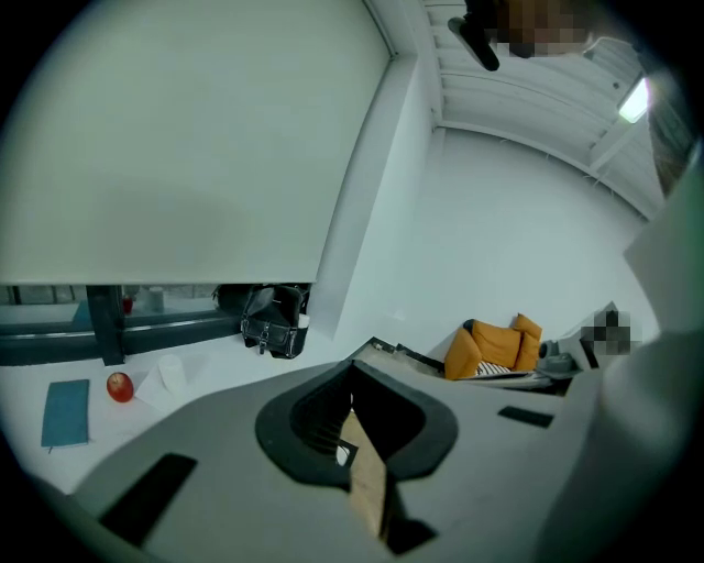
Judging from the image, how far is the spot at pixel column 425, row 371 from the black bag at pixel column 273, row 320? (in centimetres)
Between the spot at pixel column 425, row 371 and the black bag at pixel column 273, row 320, the distance is 159.6 cm.
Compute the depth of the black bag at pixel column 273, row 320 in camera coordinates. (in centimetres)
Looking through the camera, the black bag at pixel column 273, row 320 is about 62.2 cm away.
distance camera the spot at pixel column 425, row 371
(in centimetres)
The spot at pixel column 425, row 371 appears at a camera distance of 151.4 cm.
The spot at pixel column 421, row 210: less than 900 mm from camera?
No
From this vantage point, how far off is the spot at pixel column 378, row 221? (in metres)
Relative to the camera, the spot at pixel column 378, row 221 sits at a depth of 0.893 m.
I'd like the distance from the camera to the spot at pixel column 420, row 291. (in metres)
Seen from the camera, the spot at pixel column 420, row 291 lies at a depth of 1.630 m.
